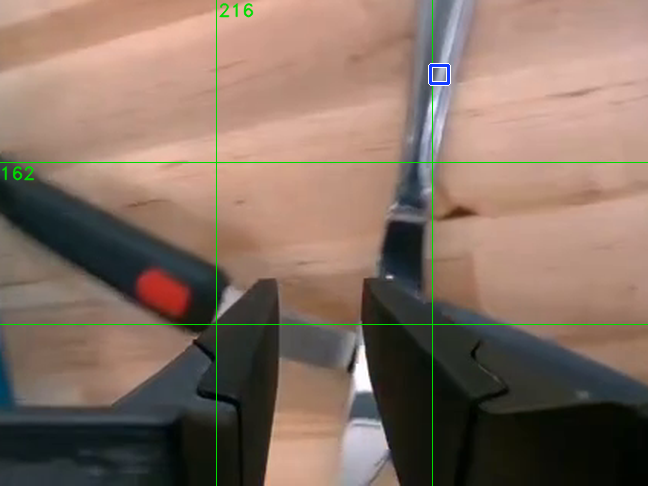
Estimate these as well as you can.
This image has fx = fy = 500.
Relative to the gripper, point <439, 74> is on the right.
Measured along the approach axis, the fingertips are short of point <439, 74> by 7.7 cm.
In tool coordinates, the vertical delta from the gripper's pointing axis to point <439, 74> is 4.1 cm up.
